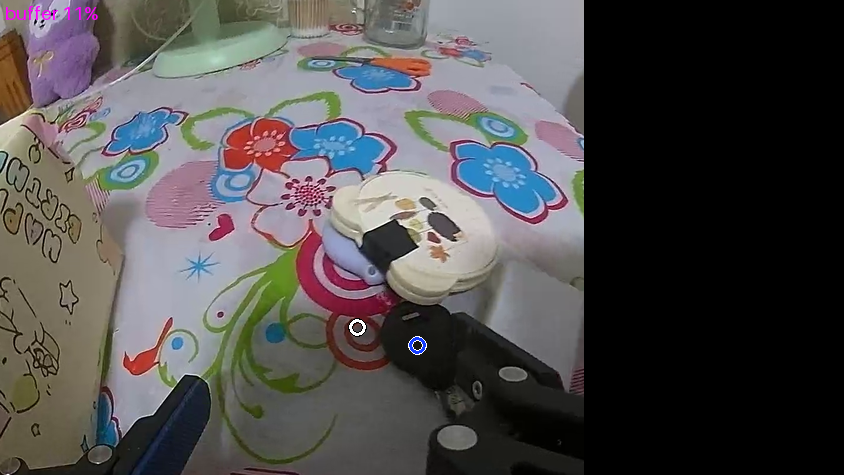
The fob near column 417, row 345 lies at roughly 12.8cm from the camera.
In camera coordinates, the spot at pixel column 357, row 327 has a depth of 14.2cm.
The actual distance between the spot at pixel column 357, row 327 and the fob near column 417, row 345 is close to 2.6cm.
